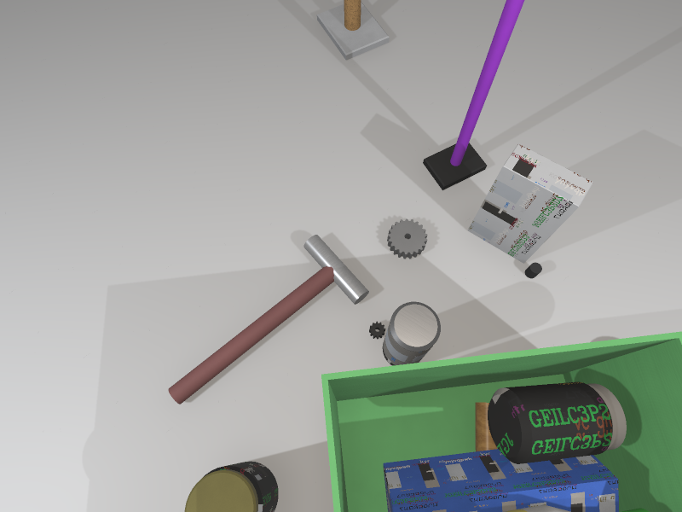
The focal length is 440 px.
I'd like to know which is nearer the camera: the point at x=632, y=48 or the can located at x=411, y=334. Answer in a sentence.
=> It's the can located at x=411, y=334.
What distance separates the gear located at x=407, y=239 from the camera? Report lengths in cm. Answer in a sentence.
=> I'd estimate 62.5 cm.
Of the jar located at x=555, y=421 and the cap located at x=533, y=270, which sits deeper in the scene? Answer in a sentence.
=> The cap lies farther out.
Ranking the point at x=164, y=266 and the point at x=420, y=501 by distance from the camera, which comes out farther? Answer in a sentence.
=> The point at x=164, y=266 is more distant.
